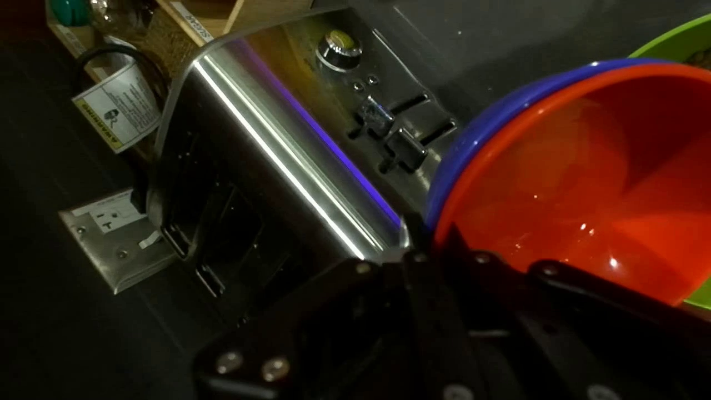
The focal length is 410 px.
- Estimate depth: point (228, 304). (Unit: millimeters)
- about 373 millimeters
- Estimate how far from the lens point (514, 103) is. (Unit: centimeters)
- about 13.3 centimeters
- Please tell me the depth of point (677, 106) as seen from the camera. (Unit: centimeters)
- about 14.8 centimeters
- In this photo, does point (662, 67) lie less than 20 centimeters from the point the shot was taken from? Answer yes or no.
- yes
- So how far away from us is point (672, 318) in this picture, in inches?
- about 3.9 inches
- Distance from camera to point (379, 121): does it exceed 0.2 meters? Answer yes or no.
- yes
